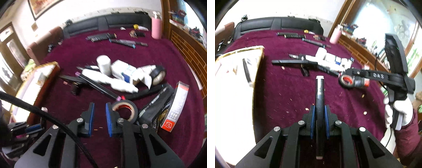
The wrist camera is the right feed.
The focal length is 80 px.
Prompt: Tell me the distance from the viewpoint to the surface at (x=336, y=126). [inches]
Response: About 2.9 in.

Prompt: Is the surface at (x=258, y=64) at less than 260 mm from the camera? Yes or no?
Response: Yes.

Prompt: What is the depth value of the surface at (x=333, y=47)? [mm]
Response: Looks like 530 mm.

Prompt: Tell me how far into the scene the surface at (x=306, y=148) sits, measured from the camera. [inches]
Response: Close to 4.5 in.

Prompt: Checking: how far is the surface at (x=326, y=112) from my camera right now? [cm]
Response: 9.8 cm from the camera.

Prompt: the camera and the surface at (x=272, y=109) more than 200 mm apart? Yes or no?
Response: No.

